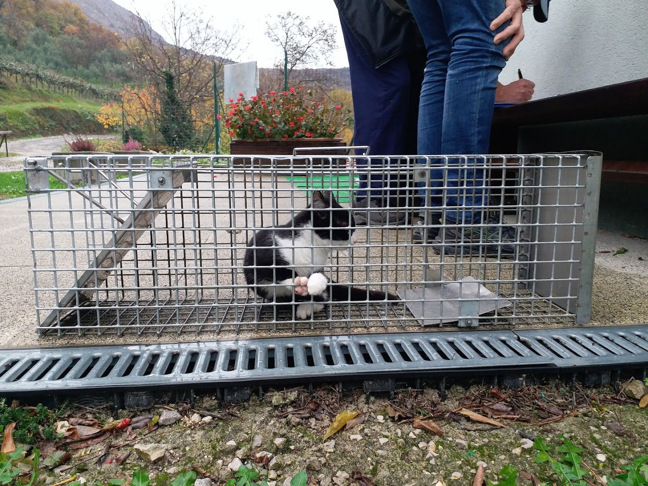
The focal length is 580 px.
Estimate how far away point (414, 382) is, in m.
1.035
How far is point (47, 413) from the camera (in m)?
0.956
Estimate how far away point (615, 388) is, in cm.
103.3
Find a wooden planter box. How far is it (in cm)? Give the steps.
Pixel: (285, 151)
Edges: (231, 152), (346, 151)
Size in the image = sqrt((346 - 231)^2 + (152 - 151)^2) = 115 px
True size: about 76.1 cm
Depth = focal length * true size / size in the image = 580 * 76.1 / 115 = 383.8 cm
